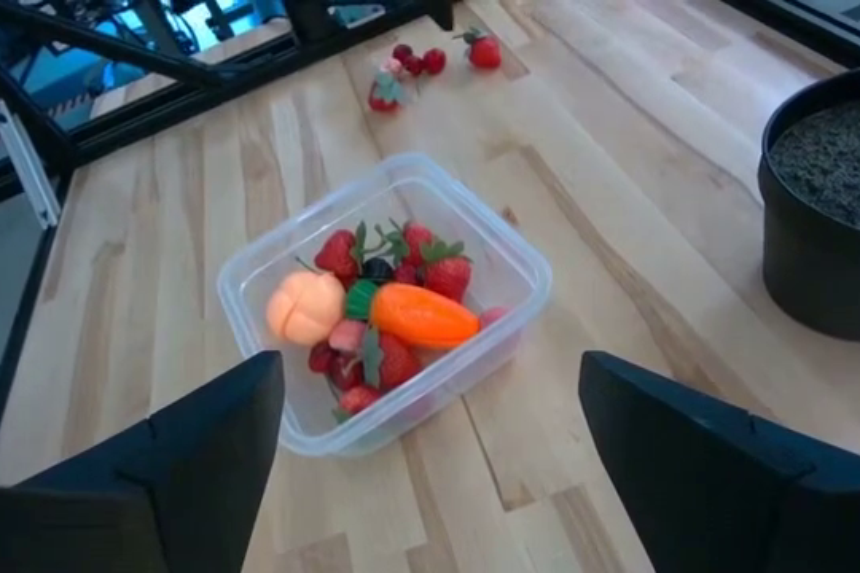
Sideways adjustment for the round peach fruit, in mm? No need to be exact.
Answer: Left 72 mm.
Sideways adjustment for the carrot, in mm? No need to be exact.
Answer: Left 3 mm.
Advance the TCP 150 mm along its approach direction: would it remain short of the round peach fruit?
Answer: Yes.
